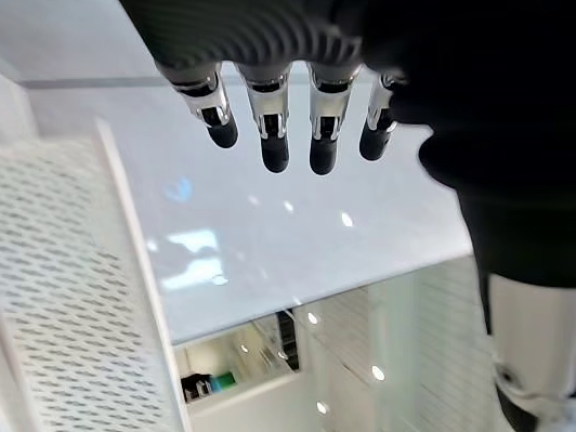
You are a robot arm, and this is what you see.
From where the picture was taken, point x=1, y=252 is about 14.5 in away.
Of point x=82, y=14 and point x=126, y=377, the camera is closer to point x=126, y=377.
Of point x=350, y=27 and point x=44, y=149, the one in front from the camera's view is point x=350, y=27.
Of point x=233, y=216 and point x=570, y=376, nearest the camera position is point x=570, y=376.
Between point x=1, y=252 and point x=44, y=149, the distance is 4.6 in.
